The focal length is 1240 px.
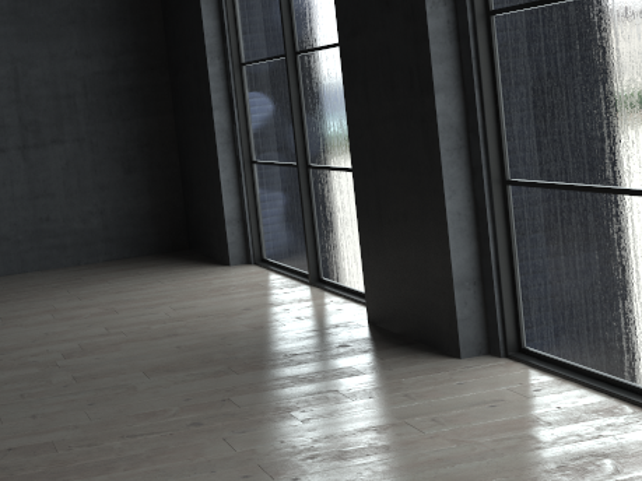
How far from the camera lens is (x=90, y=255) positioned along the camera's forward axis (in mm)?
12376

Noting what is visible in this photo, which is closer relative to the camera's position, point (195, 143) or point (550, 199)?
point (550, 199)

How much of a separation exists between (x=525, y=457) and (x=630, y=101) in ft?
5.17

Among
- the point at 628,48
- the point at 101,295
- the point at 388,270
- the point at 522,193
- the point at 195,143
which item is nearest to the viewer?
the point at 628,48

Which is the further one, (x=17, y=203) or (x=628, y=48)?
(x=17, y=203)

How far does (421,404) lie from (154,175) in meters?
7.16

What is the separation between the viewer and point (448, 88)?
6.54 meters

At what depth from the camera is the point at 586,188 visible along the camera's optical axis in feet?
18.9

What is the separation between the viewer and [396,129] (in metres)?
7.07

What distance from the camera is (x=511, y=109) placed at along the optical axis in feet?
20.8

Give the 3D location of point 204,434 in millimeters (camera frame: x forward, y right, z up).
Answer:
(5673, -531, -883)

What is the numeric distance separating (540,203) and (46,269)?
23.5 feet

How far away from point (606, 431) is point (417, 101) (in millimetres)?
2261

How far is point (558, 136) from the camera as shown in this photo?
595 cm

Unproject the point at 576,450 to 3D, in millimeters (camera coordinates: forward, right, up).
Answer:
(4964, 983, -812)

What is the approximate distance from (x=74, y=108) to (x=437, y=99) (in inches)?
255

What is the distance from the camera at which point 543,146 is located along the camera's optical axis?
6.10 meters

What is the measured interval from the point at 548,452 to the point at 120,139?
321 inches

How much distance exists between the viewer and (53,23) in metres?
12.1

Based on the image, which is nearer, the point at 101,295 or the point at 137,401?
the point at 137,401

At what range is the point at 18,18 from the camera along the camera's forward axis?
1195 centimetres

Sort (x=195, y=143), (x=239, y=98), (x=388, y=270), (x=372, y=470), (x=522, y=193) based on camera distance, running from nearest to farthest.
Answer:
1. (x=372, y=470)
2. (x=522, y=193)
3. (x=388, y=270)
4. (x=239, y=98)
5. (x=195, y=143)

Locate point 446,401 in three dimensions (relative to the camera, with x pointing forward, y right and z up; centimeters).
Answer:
(586, 58, -74)
